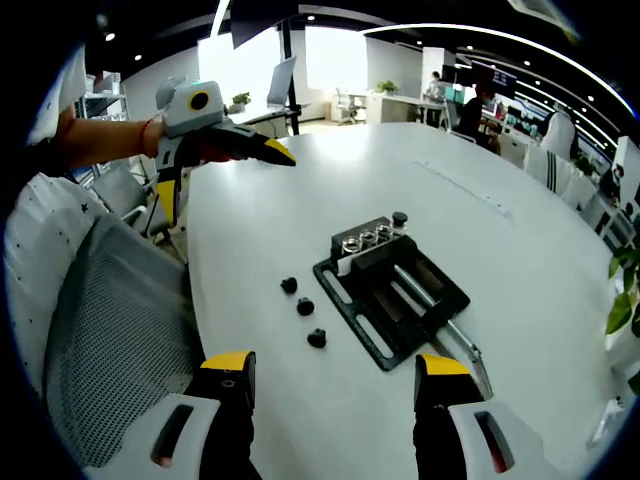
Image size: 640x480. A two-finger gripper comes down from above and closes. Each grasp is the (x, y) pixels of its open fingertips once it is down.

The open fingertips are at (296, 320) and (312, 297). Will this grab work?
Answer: Yes

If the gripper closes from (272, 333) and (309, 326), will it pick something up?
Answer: No

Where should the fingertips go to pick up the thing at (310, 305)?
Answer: [[288, 312], [322, 303]]

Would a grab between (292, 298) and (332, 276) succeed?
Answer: No

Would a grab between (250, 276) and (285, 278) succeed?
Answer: No

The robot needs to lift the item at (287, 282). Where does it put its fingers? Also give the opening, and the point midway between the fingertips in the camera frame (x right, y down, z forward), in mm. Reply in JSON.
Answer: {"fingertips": [[274, 292], [306, 282]], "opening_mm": 40, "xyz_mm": [-47, 37, 246]}

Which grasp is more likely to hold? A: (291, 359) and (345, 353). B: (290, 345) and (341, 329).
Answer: B

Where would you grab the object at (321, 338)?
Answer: [[297, 344], [335, 335]]

